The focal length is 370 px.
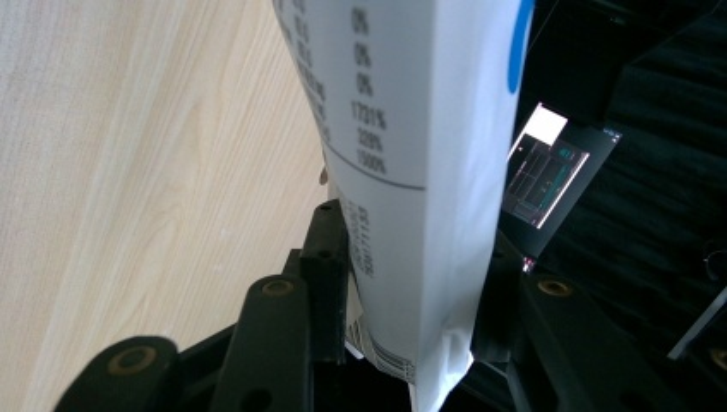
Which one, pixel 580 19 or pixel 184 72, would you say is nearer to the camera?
pixel 184 72

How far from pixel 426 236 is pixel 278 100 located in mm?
275

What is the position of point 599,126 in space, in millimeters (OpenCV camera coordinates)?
(828, -278, 1297)

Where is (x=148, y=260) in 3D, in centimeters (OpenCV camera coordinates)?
(-15.3, 3.9, 26.5)

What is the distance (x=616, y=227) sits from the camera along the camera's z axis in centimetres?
208.8

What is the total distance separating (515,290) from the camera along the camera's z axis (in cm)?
8.0

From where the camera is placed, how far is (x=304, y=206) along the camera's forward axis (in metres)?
0.49

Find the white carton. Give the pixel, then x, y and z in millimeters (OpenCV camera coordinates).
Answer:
(420,172), at (9, -5, 55)

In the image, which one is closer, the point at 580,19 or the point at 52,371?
the point at 52,371

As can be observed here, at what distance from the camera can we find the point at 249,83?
26.5 centimetres

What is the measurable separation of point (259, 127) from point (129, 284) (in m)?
0.15

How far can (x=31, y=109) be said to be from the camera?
15.4 cm

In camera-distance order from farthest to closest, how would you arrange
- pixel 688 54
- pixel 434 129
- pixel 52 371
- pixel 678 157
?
pixel 678 157 > pixel 688 54 > pixel 52 371 > pixel 434 129

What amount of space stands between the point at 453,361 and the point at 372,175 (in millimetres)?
54

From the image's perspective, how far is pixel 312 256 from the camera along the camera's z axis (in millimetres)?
79

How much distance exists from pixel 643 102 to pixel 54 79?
239.1 centimetres

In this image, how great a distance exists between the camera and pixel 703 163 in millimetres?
1904

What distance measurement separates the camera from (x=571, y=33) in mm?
1245
